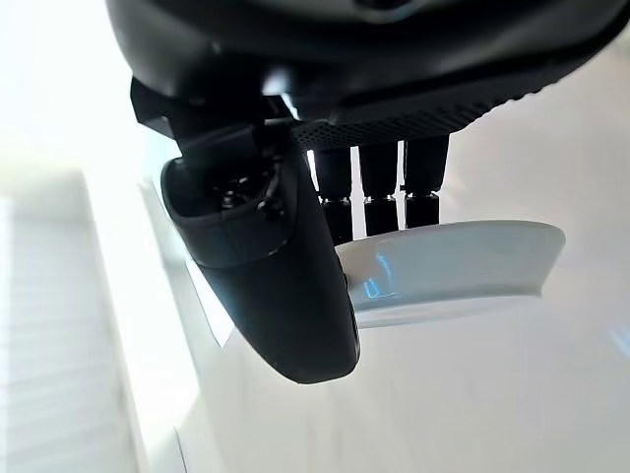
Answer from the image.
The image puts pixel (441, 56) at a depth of 0.054 metres.
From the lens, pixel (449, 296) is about 0.113 metres away.
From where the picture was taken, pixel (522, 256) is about 0.105 metres away.
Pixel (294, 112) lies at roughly 0.063 metres from the camera.
